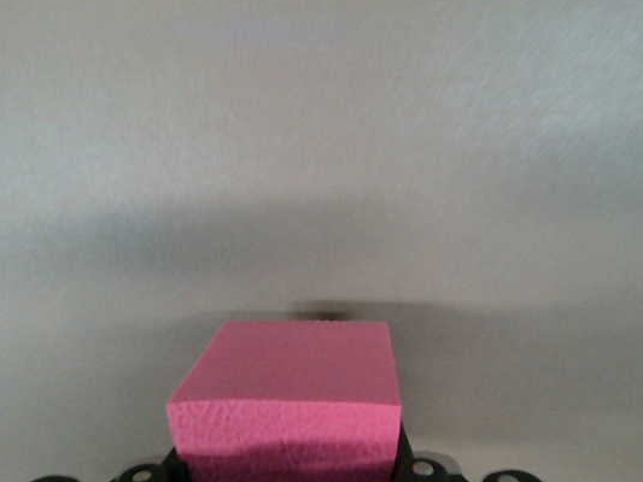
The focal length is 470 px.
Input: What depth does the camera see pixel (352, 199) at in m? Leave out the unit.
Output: 0.193
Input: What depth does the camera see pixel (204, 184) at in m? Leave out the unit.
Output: 0.200
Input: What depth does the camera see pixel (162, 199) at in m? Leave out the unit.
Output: 0.204
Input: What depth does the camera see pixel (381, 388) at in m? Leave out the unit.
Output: 0.121
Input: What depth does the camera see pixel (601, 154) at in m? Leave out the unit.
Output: 0.178
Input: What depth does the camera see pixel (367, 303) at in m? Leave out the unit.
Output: 0.198
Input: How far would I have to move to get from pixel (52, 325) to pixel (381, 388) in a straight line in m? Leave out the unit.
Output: 0.174
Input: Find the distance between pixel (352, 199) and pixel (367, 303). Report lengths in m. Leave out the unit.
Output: 0.044
